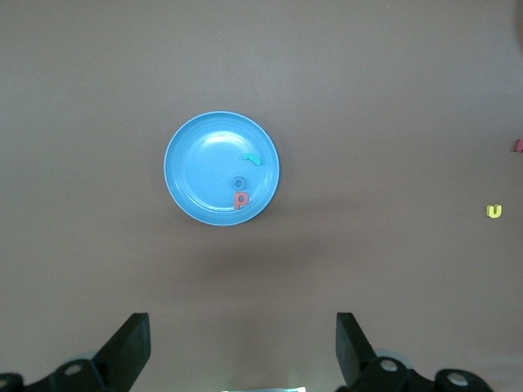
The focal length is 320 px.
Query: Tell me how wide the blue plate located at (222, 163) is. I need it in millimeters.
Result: Around 196 millimetres, I'd say.
